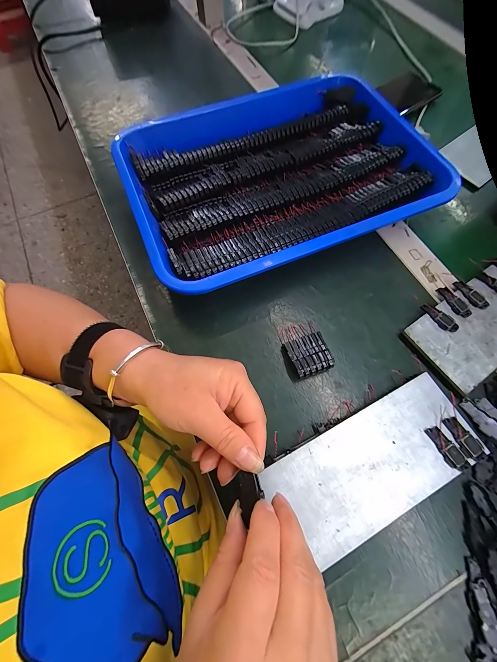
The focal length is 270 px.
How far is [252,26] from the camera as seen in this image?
57.2cm

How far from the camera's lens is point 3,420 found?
0.163 meters

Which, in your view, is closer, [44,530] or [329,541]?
[44,530]

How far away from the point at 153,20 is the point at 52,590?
880 mm

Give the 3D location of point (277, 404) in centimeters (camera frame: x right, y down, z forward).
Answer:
(2.8, 7.1, 25.4)

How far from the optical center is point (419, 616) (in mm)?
199

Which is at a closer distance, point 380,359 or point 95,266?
point 380,359

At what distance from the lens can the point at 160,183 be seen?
339 millimetres

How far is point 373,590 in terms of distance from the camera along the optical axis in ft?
0.671

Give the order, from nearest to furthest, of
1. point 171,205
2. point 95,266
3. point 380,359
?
point 380,359 → point 171,205 → point 95,266

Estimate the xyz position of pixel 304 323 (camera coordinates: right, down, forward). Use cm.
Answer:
(5.9, -0.8, 28.3)

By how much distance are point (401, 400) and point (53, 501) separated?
276mm

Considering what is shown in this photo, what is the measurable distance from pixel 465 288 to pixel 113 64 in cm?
68.7

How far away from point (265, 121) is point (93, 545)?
20.34 inches

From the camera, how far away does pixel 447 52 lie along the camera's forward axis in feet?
1.537

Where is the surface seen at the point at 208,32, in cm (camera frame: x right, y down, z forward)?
(-7.8, -57.9, 51.5)

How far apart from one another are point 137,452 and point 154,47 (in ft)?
2.436

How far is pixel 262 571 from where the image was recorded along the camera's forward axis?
0.423ft

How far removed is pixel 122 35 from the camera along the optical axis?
529 millimetres

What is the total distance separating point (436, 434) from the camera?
0.229 m

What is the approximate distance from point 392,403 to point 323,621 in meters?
0.162

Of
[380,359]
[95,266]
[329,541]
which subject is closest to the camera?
[329,541]

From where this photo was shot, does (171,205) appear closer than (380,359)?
No
